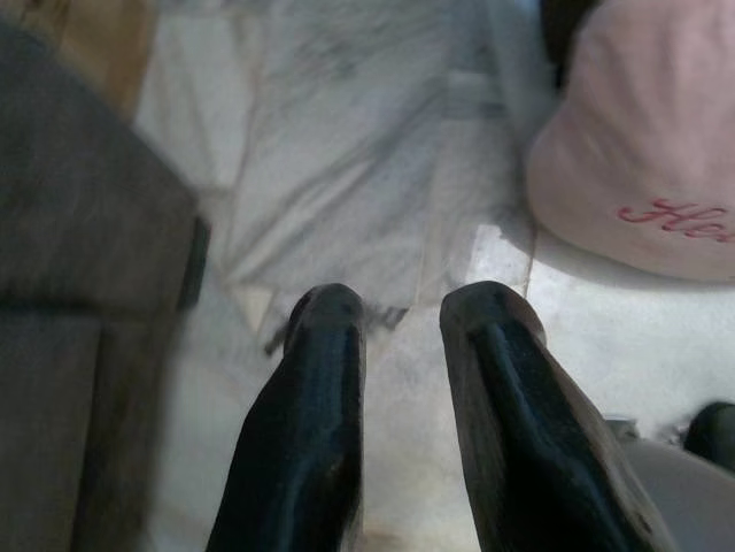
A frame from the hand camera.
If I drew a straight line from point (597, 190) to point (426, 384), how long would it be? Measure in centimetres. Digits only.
32.6
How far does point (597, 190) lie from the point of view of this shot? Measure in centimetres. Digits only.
44.1
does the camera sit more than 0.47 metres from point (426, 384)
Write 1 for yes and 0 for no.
1
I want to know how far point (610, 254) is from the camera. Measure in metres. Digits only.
0.535
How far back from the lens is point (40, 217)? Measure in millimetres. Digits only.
368
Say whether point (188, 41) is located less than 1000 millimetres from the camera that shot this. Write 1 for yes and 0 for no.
1
